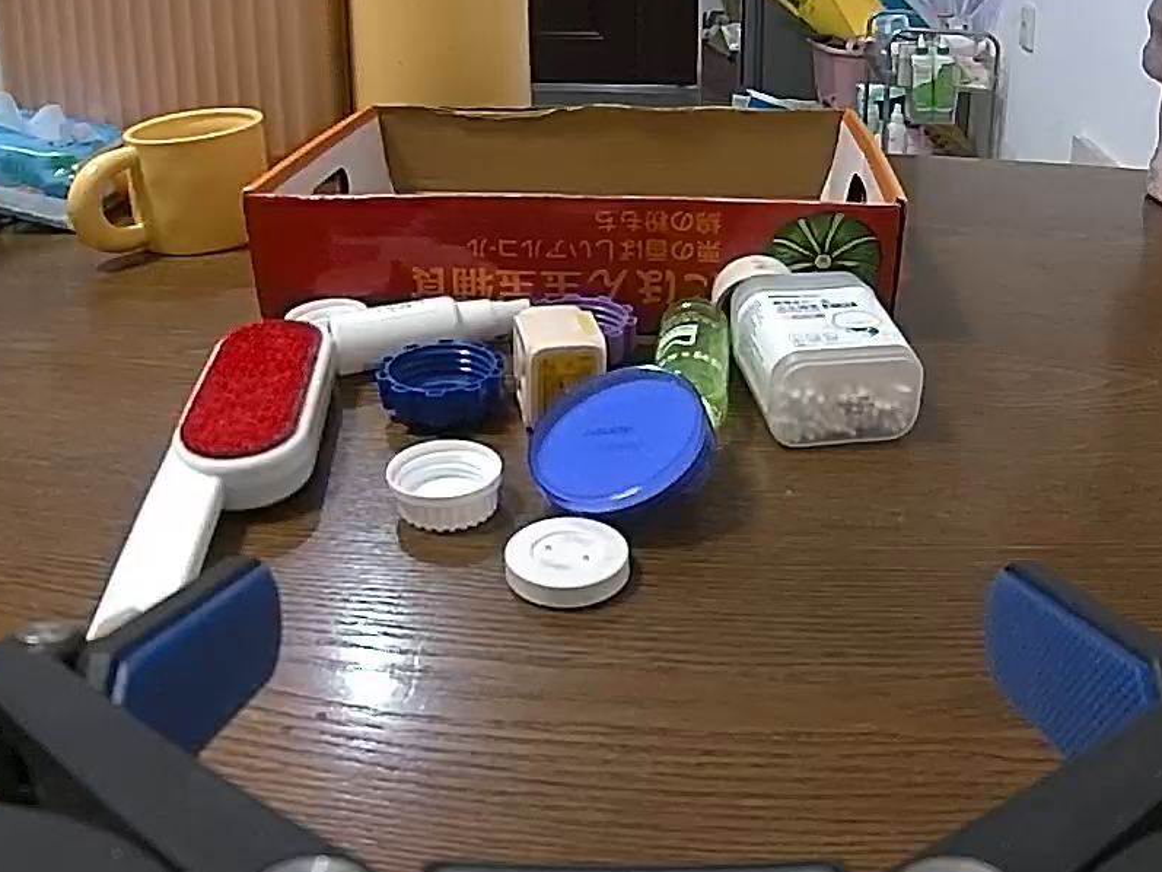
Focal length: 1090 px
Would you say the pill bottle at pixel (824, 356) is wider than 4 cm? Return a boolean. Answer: true
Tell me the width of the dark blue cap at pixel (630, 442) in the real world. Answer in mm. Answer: It's about 65 mm across.
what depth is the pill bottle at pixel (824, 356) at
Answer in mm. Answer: About 416 mm.
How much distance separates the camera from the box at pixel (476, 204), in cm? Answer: About 51 cm from the camera.
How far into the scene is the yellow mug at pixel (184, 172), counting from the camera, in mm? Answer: Around 630 mm.
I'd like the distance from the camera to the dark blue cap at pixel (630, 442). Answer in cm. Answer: About 38 cm.
